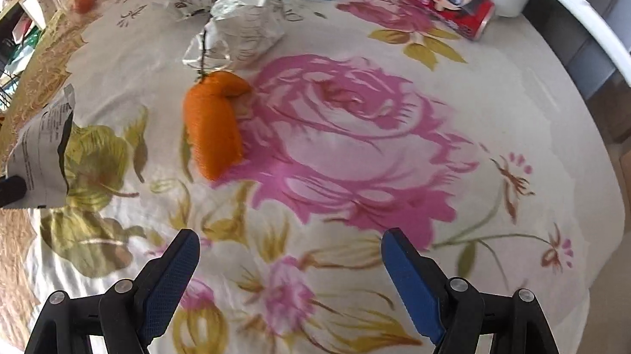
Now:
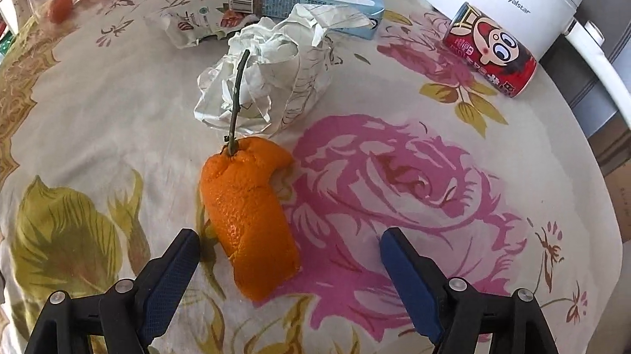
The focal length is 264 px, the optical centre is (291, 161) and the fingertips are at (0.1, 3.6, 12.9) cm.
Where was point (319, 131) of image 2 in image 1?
[272, 67]
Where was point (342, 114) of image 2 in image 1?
[294, 54]
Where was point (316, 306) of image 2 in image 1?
[257, 190]
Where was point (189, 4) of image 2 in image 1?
out of view
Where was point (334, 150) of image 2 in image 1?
[281, 79]
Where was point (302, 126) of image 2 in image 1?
[259, 64]
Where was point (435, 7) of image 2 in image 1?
out of view
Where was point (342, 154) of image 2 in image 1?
[287, 81]
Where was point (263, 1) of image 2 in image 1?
out of view
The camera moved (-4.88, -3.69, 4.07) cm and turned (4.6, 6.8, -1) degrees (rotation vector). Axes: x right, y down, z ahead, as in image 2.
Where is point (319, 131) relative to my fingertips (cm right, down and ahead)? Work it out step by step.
Same point in image 1: (272, 67)
Lens distortion: small
With the camera's turn undone = (272, 67) rotated by (-4.6, -6.8, 1) degrees = (242, 88)
Parallax in x = 242 - 319 = -77 px
Pixels from centre = 242 - 291 = -49 px
Depth = (focal length * move right - pixels from centre * move ahead) / parallax = (264 * (-4.88) - (-49) * 4.07) / (-77) = (-1288.32 - (-199.43)) / (-77) = -1088.89 / (-77) = 14.1 cm
Right of the camera = (x - centre x) * depth / focal length = (319 - 291) * 14.1 / 264 = 1.5 cm
Down from the camera = (y - centre y) * depth / focal length = (131 - 161) * 14.1 / 264 = -1.6 cm
From the fingertips = (right, down, depth) - fingertips = (1.5, -1.6, 14.1) - (0.1, 3.6, 12.9) = (1.4, -5.2, 1.2) cm
Is that point where the fingertips would close? no
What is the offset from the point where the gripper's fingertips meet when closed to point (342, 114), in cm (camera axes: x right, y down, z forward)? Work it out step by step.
Same point in image 1: (294, 54)
Lens distortion: small
With the camera's turn undone = (294, 54) rotated by (-4.6, -6.8, 1) degrees = (265, 77)
Parallax in x = 265 - 342 = -77 px
Pixels from centre = 265 - 291 = -26 px
Depth = (focal length * move right - pixels from centre * move ahead) / parallax = (264 * (-4.88) - (-26) * 4.07) / (-77) = (-1288.32 - (-105.82)) / (-77) = -1182.5 / (-77) = 15.4 cm
Right of the camera ~ 3.1 cm
Down from the camera ~ -2.8 cm
From the fingertips = (right, down, depth) - fingertips = (3.1, -2.8, 15.4) - (0.1, 3.6, 12.9) = (3.0, -6.4, 2.5) cm
Is that point where the fingertips would close? no
